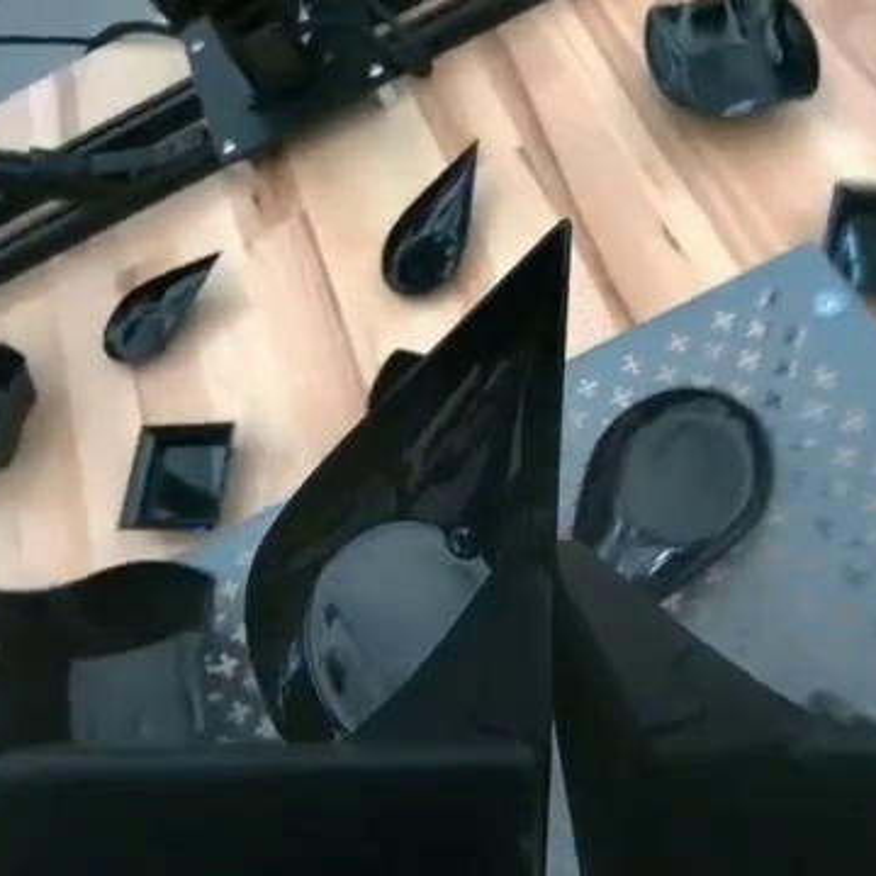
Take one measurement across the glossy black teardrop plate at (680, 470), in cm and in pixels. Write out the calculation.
Real span: about 4.9 cm
Edge pixels: (606, 430), (744, 538)
Span in pixels = sqrt((744 - 606)^2 + (538 - 430)^2) = 175 px
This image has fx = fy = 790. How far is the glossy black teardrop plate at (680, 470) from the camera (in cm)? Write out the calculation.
Depth = focal length * real span / span in pixels = 790 * 4.9 / 175 = 22.1 cm
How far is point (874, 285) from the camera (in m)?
0.38
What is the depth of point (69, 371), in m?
0.50
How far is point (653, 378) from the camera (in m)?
0.25
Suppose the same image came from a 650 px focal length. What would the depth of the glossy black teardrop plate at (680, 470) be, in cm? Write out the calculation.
Depth = focal length * real span / span in pixels = 650 * 4.9 / 175 = 18.2 cm
